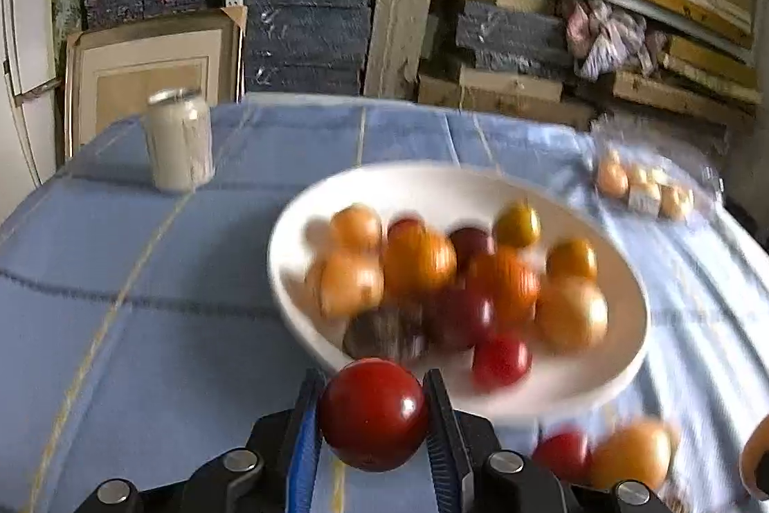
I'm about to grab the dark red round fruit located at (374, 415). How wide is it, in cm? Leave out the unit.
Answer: 2.9
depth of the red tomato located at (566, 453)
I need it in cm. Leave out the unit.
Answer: 17.1
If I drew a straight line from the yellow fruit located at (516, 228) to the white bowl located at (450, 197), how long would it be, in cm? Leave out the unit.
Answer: 7.9
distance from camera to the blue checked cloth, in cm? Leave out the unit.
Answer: 23.0
